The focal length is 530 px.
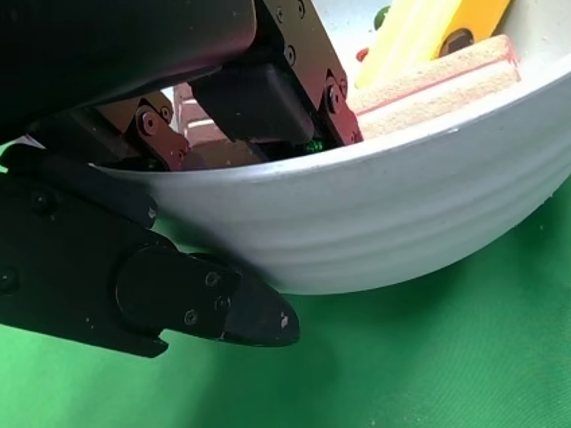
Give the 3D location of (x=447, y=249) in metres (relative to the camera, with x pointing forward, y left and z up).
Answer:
(0.136, -0.041, -0.009)

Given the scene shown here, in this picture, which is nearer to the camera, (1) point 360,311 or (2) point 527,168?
(2) point 527,168

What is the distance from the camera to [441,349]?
0.17 metres

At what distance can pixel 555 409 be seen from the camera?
147mm

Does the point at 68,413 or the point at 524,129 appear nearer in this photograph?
the point at 524,129

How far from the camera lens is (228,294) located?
4.50 inches

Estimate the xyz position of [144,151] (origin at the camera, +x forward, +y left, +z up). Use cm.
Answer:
(13.1, 3.5, 1.6)

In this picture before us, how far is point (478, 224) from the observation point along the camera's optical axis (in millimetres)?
130

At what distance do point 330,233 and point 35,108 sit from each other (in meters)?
0.07

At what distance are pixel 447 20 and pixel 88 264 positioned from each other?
0.17 metres

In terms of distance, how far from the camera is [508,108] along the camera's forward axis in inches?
3.89

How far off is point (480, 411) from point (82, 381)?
0.13 meters

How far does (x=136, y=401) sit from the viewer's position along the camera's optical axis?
176 millimetres

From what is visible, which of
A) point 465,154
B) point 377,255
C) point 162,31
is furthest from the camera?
point 377,255

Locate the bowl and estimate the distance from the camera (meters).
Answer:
(432,207), 0.116 meters

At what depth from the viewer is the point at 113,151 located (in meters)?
0.12

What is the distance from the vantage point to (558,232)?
0.19 m

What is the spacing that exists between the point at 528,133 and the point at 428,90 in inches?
3.04
